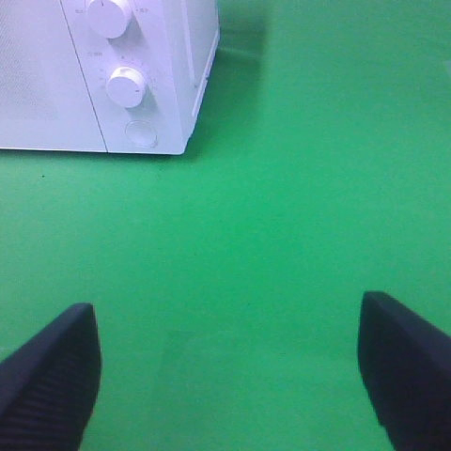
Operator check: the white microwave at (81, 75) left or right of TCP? left
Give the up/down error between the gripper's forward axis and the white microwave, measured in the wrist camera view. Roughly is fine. up 1 inch
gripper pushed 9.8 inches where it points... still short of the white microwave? yep
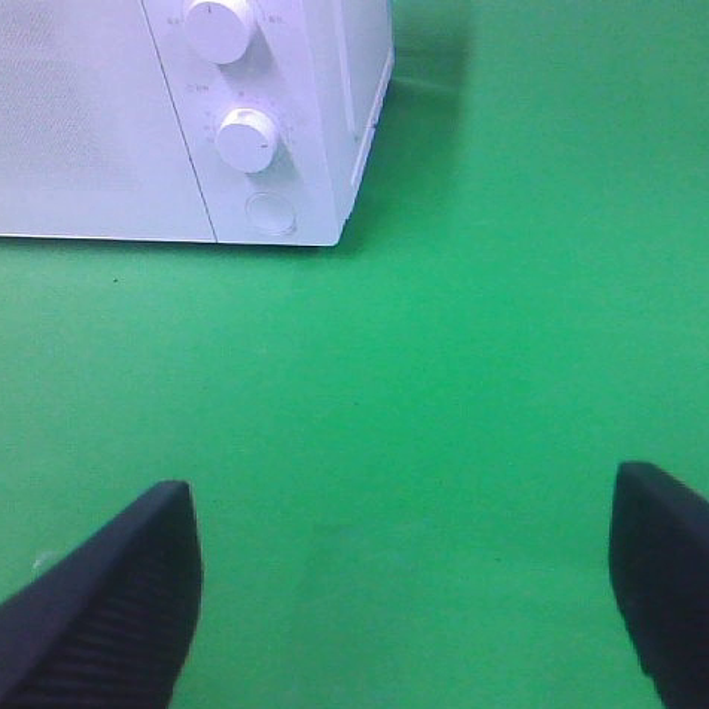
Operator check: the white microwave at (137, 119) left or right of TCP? left
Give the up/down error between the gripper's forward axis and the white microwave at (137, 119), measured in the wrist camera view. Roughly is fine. up 1 inch
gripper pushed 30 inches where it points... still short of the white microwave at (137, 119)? nope
